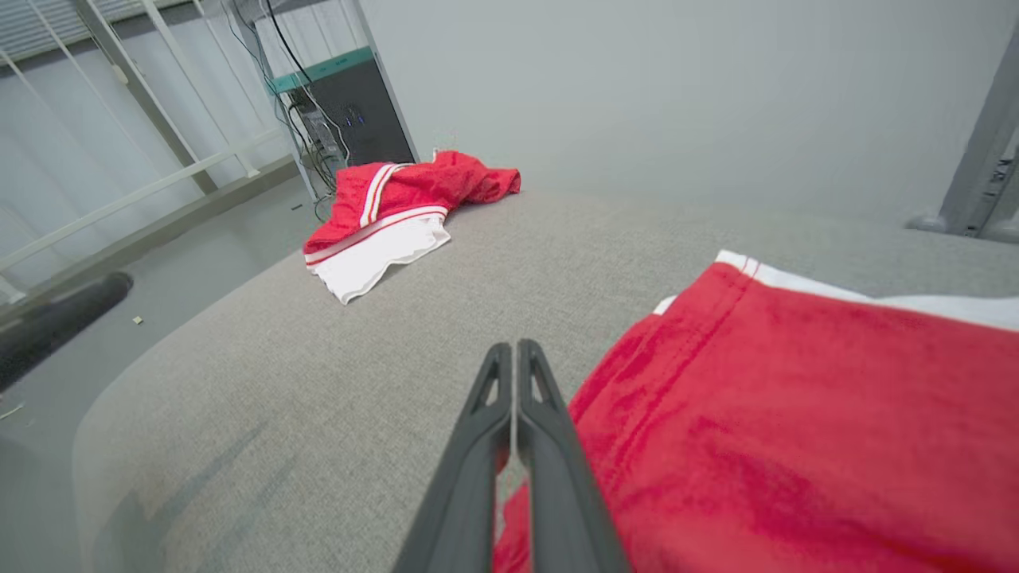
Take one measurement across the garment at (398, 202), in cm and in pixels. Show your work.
Physical span ≈ 20.0 cm
Opposite edges: (306, 260), (472, 157)
Span in pixels = √((472 − 306)² + (260 − 157)²) = 195 px
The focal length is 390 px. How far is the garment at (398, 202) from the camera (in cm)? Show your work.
Distance = focal length × physical span ÷ span in pixels = 390 × 20.0 ÷ 195 = 40.0 cm
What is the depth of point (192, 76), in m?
1.805
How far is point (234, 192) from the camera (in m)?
2.055
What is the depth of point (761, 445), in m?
0.108
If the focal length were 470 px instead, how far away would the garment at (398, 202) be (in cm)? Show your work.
Distance = focal length × physical span ÷ span in pixels = 470 × 20.0 ÷ 195 = 48.2 cm
